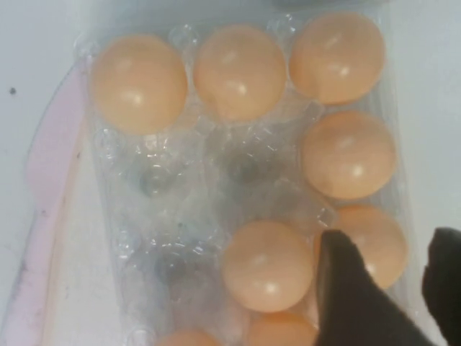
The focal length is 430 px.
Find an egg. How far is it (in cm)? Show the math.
Location: (138, 79)
Edges: (132, 35), (143, 134)
Size in pixels = √((143 - 132)² + (134 - 35)²) = 100 px
True size ≈ 4.2 cm
Depth = focal length · true size / size in pixels = 430 · 4.2 / 100 = 18.1 cm
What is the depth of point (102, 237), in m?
0.235
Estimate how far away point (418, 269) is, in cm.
24.5
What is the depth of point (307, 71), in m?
0.190
